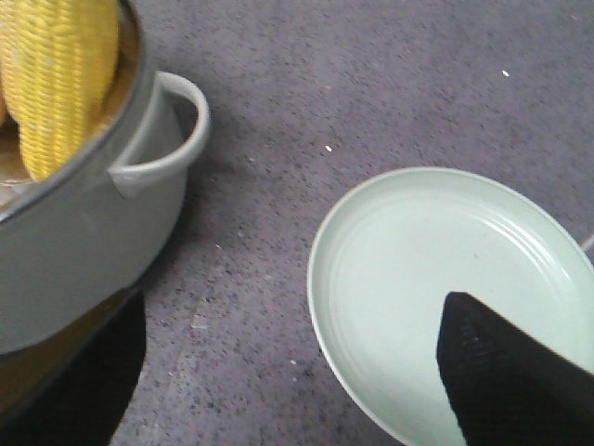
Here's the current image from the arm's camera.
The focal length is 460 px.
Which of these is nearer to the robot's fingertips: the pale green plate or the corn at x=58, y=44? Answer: corn
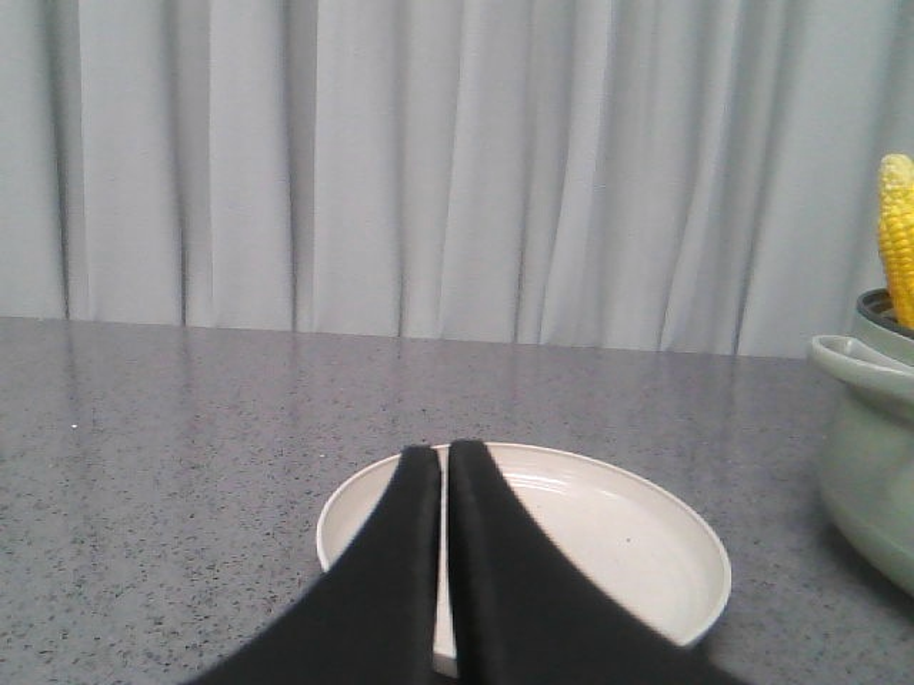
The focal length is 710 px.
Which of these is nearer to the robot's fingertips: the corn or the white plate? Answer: white plate
